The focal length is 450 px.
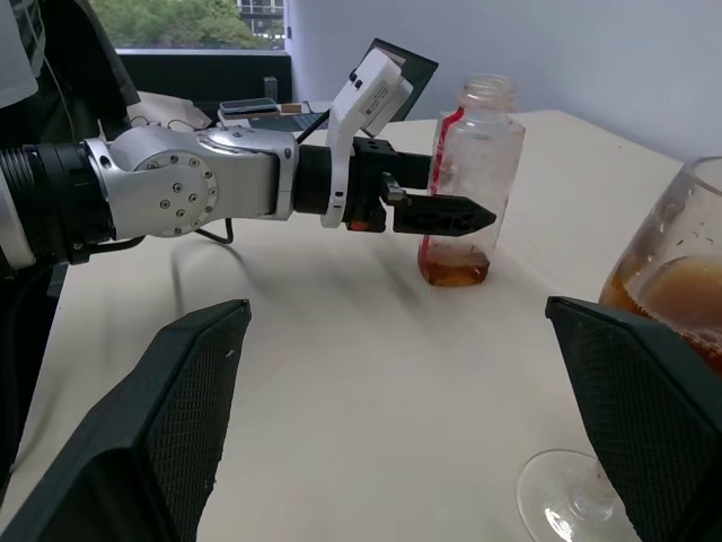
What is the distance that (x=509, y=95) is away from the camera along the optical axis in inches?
11.52

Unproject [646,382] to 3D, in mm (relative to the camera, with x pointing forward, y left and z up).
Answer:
(70, -46, -17)

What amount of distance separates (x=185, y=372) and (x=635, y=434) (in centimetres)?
7.3

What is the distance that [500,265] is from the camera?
1.304 ft

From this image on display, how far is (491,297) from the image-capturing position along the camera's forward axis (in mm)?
361

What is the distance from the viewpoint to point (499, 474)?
0.777ft

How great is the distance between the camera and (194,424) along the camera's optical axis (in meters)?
0.070

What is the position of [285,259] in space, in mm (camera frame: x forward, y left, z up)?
(394, 60, 11)

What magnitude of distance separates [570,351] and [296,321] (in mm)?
252

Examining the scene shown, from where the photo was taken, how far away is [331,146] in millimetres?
294

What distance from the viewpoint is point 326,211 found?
312 mm

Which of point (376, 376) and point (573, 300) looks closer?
point (573, 300)

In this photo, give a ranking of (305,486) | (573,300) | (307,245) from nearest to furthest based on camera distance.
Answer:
(573,300), (305,486), (307,245)

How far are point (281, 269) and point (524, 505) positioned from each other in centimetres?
24.8

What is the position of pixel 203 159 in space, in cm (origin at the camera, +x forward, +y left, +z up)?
(26.1, 8.9, 6.6)

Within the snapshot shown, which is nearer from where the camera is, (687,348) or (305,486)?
(687,348)

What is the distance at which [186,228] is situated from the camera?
0.279 meters

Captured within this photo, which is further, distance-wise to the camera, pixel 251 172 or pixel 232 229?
pixel 232 229

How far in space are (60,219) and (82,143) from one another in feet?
0.153

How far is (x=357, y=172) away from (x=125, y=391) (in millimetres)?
255

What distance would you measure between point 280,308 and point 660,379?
0.293 m

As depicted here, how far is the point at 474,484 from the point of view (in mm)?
232

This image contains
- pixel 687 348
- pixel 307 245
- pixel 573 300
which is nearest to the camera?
pixel 687 348
